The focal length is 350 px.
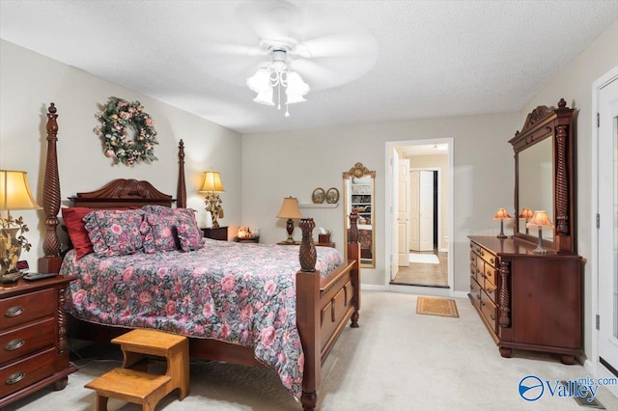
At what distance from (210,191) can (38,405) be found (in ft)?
9.35

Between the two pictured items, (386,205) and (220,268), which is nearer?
(220,268)

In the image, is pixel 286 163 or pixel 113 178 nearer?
pixel 113 178

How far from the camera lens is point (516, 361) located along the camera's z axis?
2.82m

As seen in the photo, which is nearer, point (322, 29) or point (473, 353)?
point (322, 29)

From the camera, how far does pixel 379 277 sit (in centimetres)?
517

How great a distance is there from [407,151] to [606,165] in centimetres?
578

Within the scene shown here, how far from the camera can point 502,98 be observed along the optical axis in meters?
3.98

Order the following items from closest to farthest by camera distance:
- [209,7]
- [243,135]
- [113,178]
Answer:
[209,7] → [113,178] → [243,135]

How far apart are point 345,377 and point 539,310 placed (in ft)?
5.53

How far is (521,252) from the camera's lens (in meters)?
2.96

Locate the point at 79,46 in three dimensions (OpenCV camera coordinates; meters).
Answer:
(-1.77, -1.23, 2.68)

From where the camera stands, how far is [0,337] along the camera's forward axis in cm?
206

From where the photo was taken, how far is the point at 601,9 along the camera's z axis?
215 centimetres

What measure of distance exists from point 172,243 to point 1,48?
192cm

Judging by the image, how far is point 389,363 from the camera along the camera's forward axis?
2.77 meters

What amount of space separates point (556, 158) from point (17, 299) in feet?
13.5

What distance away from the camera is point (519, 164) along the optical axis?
13.6 ft

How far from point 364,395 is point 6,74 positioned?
3.44 meters

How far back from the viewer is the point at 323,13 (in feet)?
7.15

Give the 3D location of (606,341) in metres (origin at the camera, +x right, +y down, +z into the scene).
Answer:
(2.07, 0.94, 2.41)

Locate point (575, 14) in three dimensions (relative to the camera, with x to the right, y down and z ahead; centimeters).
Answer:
(171, -122, 222)

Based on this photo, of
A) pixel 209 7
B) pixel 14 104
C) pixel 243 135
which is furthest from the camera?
pixel 243 135
